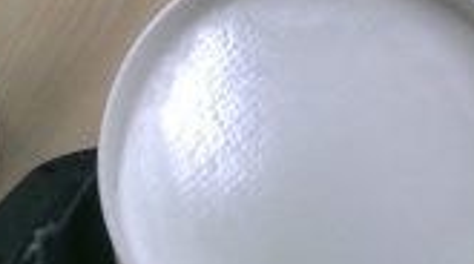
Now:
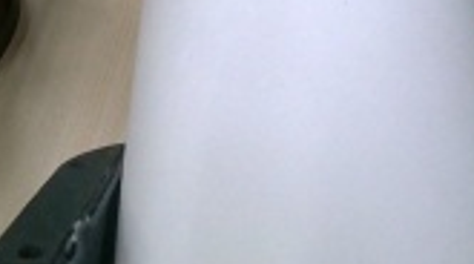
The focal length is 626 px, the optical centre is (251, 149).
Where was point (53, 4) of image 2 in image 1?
[20, 155]
